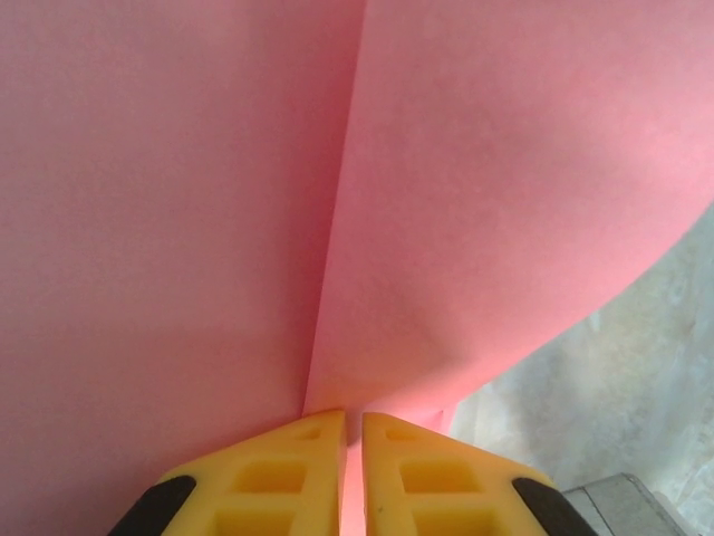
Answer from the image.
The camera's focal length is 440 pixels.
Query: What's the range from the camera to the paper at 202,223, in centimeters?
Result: 8 centimeters or so.
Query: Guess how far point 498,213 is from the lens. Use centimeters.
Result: About 10 centimeters from the camera.
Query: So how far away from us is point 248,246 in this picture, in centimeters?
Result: I'd say 8 centimeters.
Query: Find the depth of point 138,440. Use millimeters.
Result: Approximately 81 millimeters.
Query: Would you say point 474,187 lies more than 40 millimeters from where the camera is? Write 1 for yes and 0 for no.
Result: 1
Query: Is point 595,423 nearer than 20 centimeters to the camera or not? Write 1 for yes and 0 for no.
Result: 1
